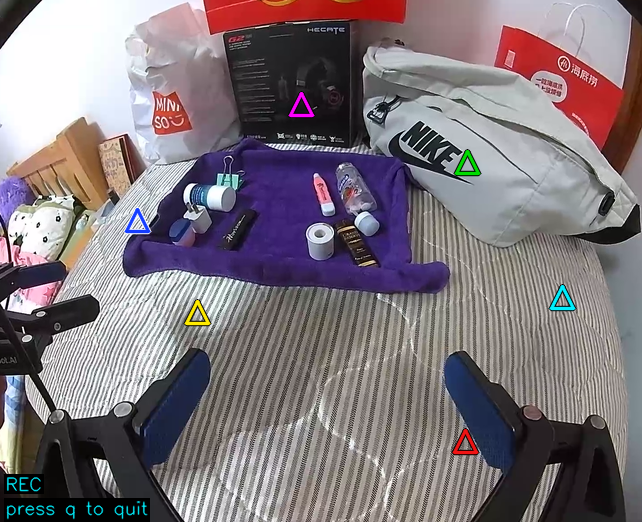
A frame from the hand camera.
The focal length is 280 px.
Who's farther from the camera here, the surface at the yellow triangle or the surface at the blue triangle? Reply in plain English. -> Looking at the surface at the yellow triangle and the surface at the blue triangle, the one further back is the surface at the blue triangle.
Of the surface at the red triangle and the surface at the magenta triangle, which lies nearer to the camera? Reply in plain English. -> The nearer to the camera, of the surface at the red triangle and the surface at the magenta triangle, is the surface at the red triangle.
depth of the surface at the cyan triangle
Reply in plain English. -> The surface at the cyan triangle is at a depth of 10.2 inches.
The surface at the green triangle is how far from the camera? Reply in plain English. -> In camera coordinates, the surface at the green triangle has a depth of 11.0 inches.
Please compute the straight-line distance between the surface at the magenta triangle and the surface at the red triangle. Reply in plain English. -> As the crow flies, the surface at the magenta triangle to the surface at the red triangle is 20.2 inches.
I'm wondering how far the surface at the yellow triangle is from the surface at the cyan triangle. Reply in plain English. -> Between the surface at the cyan triangle and the surface at the yellow triangle, the distance is 18.2 inches.
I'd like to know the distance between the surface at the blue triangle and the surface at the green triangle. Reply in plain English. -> The real-world distance between the surface at the blue triangle and the surface at the green triangle is approximately 20.0 inches.
